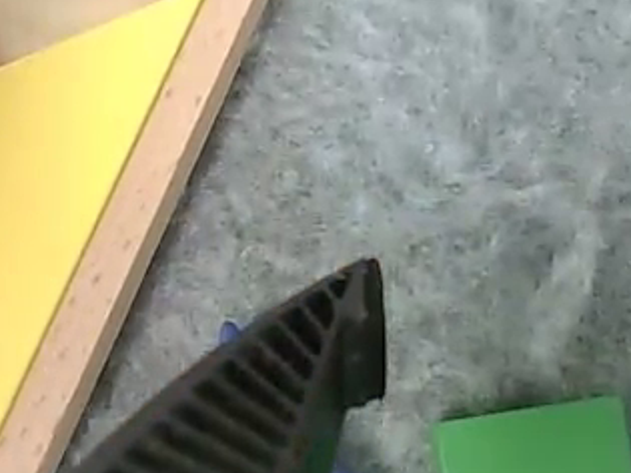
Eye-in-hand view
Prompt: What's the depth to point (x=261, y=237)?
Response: 20cm.

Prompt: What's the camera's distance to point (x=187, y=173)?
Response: 20cm.

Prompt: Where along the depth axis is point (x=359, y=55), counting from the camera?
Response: 20cm.

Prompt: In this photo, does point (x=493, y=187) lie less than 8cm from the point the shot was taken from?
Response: No.

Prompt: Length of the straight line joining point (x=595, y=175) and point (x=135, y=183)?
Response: 10cm.

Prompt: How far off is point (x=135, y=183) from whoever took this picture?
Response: 20cm.

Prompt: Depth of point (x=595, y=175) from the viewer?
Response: 19cm.

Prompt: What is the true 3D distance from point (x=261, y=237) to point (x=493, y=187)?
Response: 5cm.

